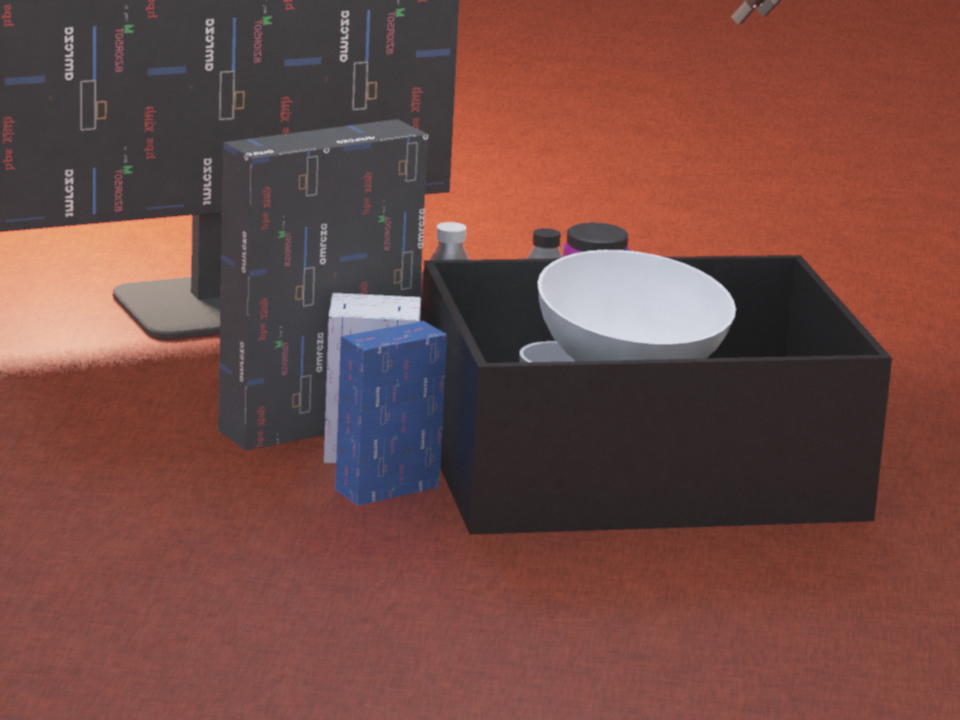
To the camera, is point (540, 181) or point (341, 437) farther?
point (540, 181)

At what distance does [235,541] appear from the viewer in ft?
8.66

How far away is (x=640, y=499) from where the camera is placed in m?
2.70

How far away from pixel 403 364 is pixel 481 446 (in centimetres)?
12.0

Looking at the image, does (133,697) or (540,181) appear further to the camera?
(540,181)

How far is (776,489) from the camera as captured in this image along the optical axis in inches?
107.23

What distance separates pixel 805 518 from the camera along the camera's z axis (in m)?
2.74

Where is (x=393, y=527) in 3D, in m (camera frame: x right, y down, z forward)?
(-0.082, 0.158, 2.687)

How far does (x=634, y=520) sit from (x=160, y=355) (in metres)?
0.64

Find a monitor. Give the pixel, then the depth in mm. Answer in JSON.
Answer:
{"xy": [189, 89], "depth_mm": 3112}

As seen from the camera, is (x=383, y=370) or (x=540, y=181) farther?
(x=540, y=181)

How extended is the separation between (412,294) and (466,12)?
1747 mm

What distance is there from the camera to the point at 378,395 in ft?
8.85

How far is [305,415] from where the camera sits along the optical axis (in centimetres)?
286.7

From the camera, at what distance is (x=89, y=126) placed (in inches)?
121.19

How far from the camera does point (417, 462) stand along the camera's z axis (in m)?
2.75

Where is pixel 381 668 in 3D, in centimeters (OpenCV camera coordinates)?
(-8.4, 26.2, 241.5)

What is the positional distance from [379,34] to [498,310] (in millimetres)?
431
